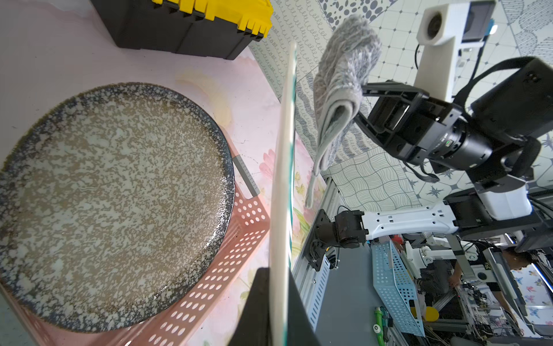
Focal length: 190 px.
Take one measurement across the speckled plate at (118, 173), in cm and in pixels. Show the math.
Physical size ≈ 24.5 cm
Edge pixels: (117, 84), (117, 328)
Size in the image = 328 − 84 = 244 px
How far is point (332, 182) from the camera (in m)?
0.842
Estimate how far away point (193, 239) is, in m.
0.309
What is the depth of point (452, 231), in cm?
45.2
